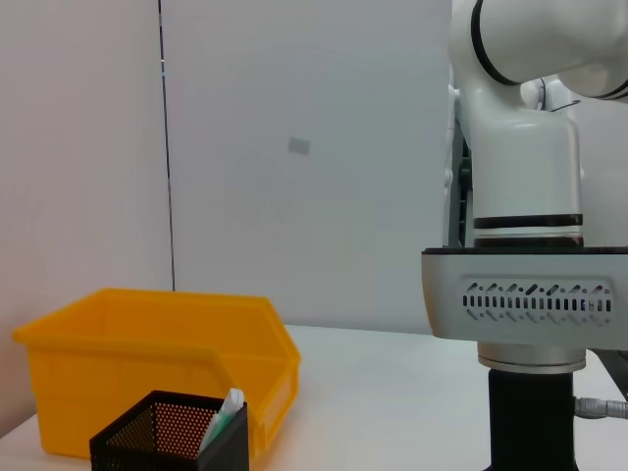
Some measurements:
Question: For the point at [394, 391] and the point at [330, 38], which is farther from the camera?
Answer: The point at [330, 38].

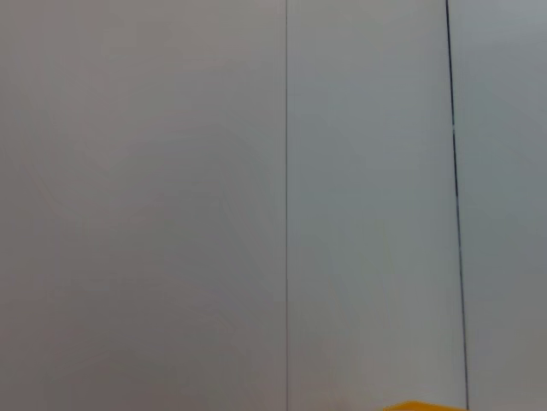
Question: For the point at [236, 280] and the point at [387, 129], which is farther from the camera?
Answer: The point at [387, 129].

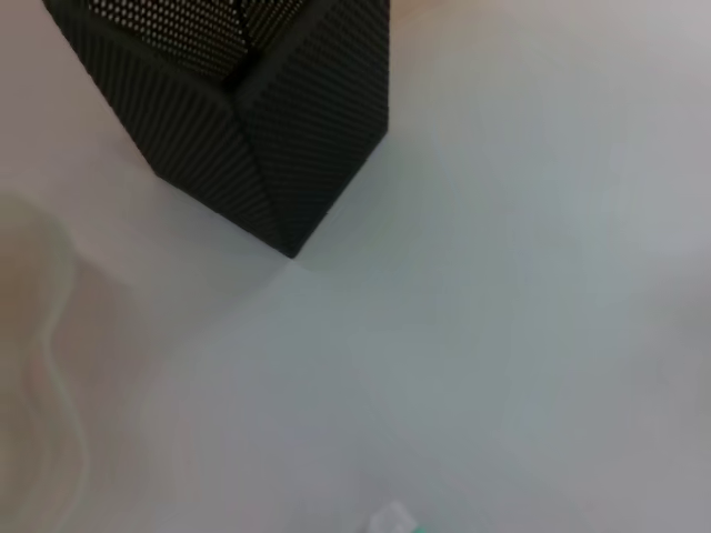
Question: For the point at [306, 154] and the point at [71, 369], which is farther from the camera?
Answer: The point at [71, 369].

